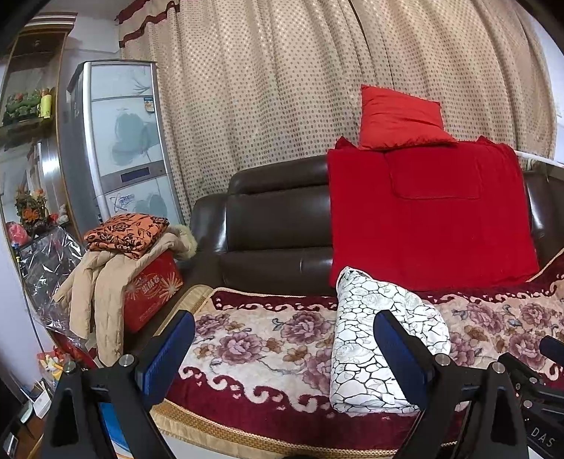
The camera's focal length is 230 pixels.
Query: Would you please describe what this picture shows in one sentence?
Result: It shows a living room with a dark leather sofa covered by a floral throw and a red cloth, in front of patterned curtains, with a fridge and a pile of fabrics to the left and black gripper parts in the foreground.
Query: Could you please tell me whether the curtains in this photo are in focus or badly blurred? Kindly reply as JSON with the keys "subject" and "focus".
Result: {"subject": "curtains", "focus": "in focus"}
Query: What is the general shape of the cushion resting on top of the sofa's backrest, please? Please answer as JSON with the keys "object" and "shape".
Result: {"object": "cushion", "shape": "roughly rectangular"}
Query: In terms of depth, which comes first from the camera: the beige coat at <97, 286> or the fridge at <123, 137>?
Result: The beige coat.
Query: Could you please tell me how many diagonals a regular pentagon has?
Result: Five diagonals.
